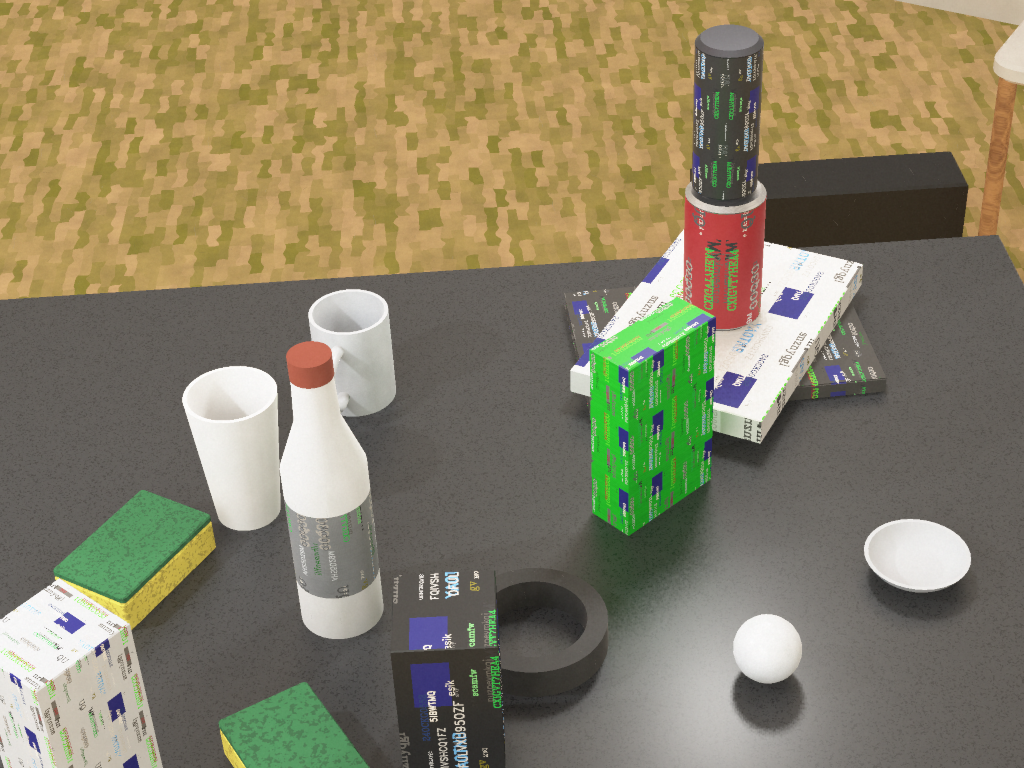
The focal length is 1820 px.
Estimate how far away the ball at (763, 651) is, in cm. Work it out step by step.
Actual span ≈ 4.6 cm
Edge pixels: (743, 672), (791, 624)
Span in the image = √((791 − 743)² + (672 − 624)²) = 68 px
Distance from the camera = focal length × actual span / span in the image = 1820 × 4.6 / 68 = 123.1 cm
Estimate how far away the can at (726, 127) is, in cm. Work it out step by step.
Actual span ≈ 14.0 cm
Edge pixels: (725, 201), (729, 25)
Span in the image = √((729 − 725)² + (201 − 25)²) = 176 px
Distance from the camera = focal length × actual span / span in the image = 1820 × 14.0 / 176 = 144.8 cm
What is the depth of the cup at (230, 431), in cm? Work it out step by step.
Actual span ≈ 12.6 cm
Edge pixels: (229, 367), (234, 529)
Span in the image = √((234 − 229)² + (529 − 367)²) = 162 px
Distance from the camera = focal length × actual span / span in the image = 1820 × 12.6 / 162 = 141.6 cm
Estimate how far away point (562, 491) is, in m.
1.428
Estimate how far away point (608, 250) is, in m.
3.188
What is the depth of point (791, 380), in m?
1.481
